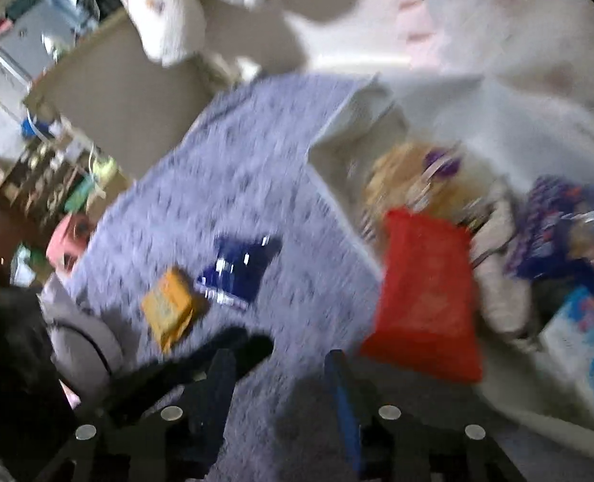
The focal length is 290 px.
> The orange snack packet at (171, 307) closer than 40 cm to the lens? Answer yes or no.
Yes
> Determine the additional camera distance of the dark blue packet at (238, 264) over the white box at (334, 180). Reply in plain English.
Just about 4.6 cm.
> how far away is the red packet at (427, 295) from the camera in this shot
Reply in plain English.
13.6 cm from the camera.
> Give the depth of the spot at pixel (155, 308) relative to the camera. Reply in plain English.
Somewhere near 32.4 cm.
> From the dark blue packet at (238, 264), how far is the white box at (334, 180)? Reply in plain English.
I'd say 12.7 cm.
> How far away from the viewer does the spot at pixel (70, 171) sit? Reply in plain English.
Estimated at 182.0 cm.
